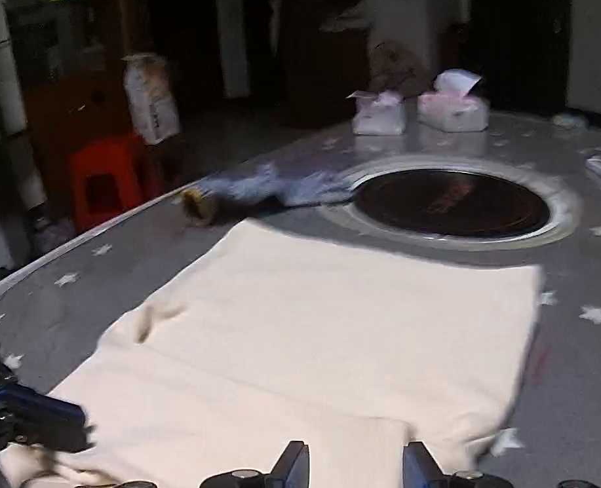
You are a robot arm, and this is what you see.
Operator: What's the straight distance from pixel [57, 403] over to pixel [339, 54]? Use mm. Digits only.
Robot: 4118
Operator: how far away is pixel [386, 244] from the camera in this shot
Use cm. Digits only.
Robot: 44.4
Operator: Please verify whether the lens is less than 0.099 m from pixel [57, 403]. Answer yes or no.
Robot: no
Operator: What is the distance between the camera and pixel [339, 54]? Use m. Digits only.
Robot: 3.948
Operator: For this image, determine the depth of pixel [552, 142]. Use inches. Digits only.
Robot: 30.9
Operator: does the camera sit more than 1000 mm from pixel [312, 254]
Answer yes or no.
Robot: no
